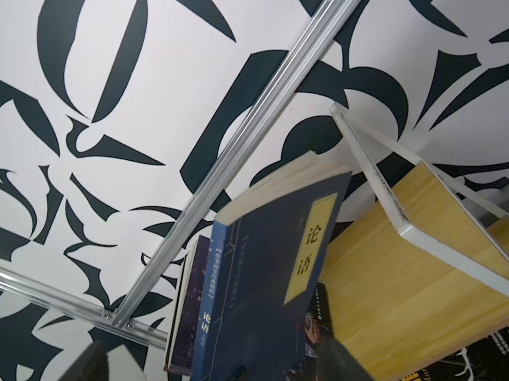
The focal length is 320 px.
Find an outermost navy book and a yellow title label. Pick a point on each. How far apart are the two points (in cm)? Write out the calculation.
Outermost navy book: at (272, 229), depth ≈ 18.8 cm
Yellow title label: at (322, 208), depth ≈ 22.0 cm
Offset across the image ≈ 4.2 cm
Depth offset = 22.0 − 18.8 = 3.2 cm
Distance = √(offset across the image² + depth offset²) = √(4.2² + 3.2²) = 5.3 cm
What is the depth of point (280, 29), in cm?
43.0
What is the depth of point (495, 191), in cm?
54.2
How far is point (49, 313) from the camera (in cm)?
77.5
